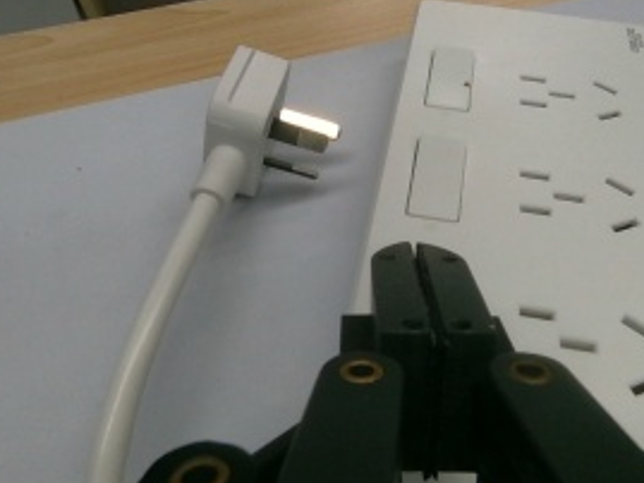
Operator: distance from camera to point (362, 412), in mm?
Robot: 60
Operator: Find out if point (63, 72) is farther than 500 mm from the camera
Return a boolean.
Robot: False
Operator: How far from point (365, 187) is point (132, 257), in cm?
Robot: 7.6
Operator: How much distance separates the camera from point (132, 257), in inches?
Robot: 6.3
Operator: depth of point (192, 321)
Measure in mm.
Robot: 147
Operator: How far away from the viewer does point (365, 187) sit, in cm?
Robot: 17.5
